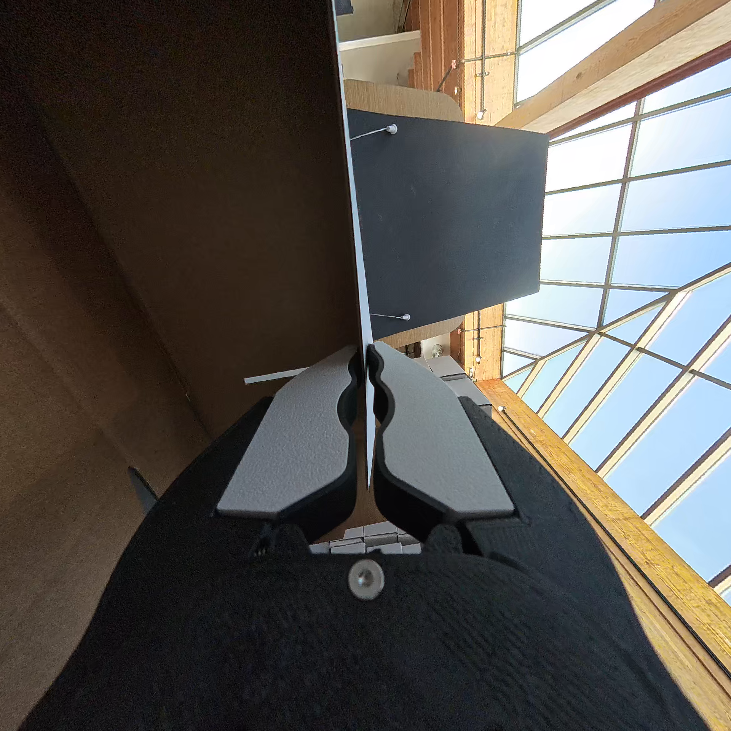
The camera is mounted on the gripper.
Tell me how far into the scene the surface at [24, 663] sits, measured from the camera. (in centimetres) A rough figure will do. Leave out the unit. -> 8
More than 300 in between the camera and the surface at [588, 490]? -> No.
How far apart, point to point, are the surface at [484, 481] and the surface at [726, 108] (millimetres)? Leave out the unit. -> 6511
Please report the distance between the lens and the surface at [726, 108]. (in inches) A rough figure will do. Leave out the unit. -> 147
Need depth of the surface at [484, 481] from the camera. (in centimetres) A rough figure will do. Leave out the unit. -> 7
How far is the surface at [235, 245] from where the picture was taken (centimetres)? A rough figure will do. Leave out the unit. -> 13
